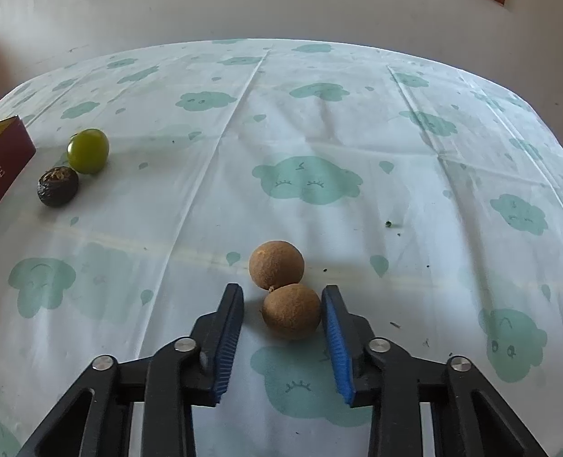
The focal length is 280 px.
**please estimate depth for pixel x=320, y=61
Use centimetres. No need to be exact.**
approx. 32 cm

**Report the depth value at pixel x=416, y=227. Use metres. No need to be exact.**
approx. 0.15 m

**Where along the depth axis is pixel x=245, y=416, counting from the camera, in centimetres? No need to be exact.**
approx. 9 cm

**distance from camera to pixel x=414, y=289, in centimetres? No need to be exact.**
approx. 13 cm

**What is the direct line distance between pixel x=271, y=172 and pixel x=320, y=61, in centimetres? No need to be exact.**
approx. 24 cm

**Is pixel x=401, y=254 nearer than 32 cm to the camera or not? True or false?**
true

